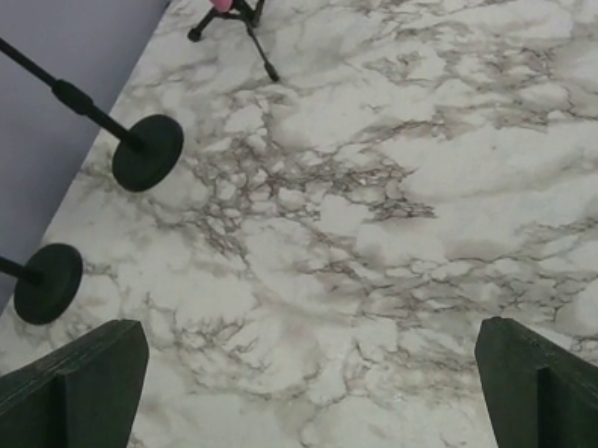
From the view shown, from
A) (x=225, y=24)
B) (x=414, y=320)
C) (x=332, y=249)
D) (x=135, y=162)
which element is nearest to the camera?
(x=414, y=320)

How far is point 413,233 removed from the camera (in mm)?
535

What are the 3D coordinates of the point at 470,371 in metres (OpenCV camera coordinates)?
(0.135, 0.116, 0.454)

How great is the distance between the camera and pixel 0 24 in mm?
801

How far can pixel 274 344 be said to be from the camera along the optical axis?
56.1 centimetres

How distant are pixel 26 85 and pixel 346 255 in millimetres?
544

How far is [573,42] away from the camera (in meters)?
0.54

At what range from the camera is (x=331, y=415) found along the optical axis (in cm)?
49.9

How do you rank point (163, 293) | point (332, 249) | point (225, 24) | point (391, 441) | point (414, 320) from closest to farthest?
point (391, 441), point (414, 320), point (332, 249), point (163, 293), point (225, 24)

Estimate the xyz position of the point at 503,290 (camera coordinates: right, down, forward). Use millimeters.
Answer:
(166, 54, 469)

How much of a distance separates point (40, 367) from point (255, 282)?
0.50 metres

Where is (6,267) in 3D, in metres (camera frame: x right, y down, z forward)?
(-0.353, 0.054, 0.735)

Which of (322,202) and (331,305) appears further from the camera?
(322,202)

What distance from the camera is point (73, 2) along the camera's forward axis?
2.858 feet

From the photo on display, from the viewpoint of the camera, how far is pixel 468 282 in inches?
19.16

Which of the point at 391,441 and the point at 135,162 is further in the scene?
the point at 135,162

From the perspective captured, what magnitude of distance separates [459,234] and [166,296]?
331mm

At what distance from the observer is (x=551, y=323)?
17.25 inches

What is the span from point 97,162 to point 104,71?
6.44 inches

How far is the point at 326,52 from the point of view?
70.1 cm

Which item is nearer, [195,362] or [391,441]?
[391,441]

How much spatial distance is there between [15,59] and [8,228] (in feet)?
0.97

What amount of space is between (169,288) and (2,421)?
58.9 centimetres
